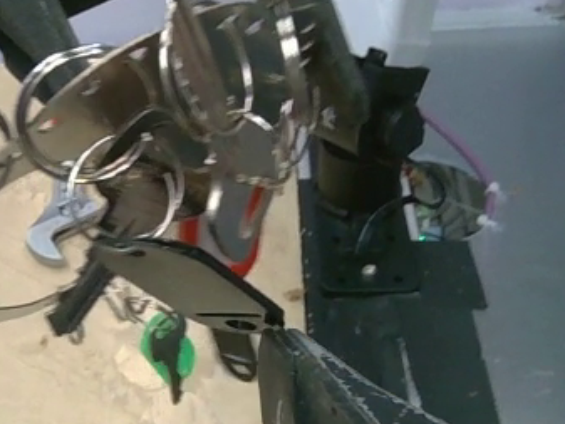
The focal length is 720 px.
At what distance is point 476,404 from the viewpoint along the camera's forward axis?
18.76 inches

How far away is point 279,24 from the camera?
120mm

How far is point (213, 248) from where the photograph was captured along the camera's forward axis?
0.13 meters

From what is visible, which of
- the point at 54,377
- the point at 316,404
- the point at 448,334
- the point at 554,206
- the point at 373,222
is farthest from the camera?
the point at 554,206

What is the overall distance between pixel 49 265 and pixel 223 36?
481 millimetres

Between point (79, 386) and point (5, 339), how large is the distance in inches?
2.89

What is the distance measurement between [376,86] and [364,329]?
16.6 cm

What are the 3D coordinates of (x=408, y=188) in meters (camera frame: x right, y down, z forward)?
(0.096, -0.018, 0.604)

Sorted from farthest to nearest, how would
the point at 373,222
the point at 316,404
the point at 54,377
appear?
the point at 373,222 → the point at 54,377 → the point at 316,404

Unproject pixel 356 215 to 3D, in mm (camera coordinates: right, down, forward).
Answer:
(52, 3, 566)

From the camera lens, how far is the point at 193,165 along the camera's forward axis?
114 millimetres

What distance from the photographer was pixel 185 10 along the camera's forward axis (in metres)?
0.11

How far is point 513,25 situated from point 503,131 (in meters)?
0.18

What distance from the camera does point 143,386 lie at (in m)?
0.48

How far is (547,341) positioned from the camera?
513 mm

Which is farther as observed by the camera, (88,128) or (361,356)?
(361,356)

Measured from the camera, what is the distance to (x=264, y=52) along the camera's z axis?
0.12 meters

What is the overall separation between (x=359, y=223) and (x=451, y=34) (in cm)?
32.2

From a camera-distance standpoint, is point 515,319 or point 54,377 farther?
point 515,319

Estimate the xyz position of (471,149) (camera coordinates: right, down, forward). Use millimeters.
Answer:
(157, -53, 657)

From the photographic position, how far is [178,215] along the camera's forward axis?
12.0cm

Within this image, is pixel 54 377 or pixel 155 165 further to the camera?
pixel 54 377
